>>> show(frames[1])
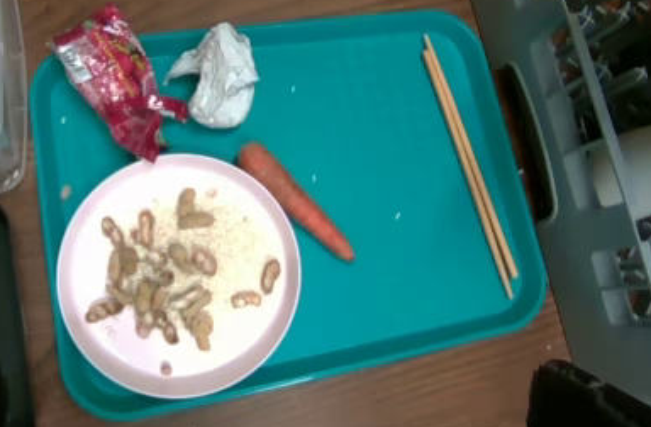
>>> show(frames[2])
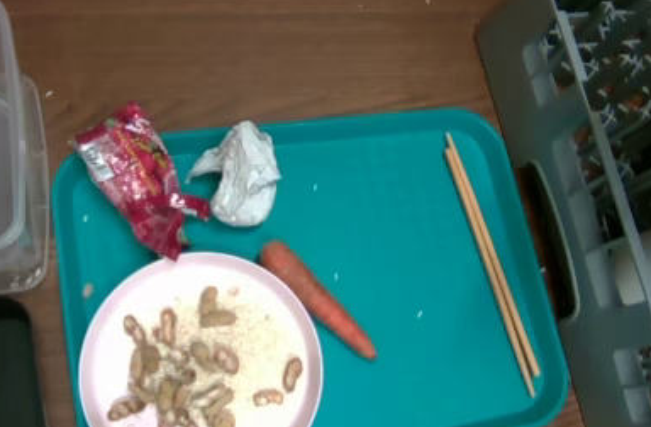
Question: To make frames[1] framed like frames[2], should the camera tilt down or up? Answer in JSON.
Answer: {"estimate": "up"}

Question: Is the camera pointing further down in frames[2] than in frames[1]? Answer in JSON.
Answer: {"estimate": "no"}

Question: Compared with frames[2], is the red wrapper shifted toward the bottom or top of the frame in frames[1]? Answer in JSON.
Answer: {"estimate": "top"}

